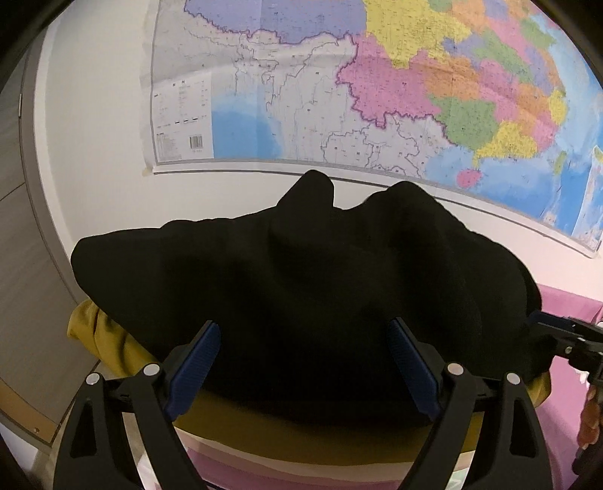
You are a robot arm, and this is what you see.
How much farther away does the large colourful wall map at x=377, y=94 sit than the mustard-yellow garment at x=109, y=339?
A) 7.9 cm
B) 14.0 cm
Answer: A
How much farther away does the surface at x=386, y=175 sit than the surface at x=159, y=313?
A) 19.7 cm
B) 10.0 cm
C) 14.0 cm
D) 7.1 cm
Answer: C
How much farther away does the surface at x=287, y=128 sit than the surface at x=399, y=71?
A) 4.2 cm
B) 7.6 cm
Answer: B
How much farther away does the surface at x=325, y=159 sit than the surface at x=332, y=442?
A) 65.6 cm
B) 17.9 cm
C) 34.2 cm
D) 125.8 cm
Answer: B
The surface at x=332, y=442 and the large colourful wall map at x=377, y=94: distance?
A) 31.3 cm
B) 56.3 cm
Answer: A
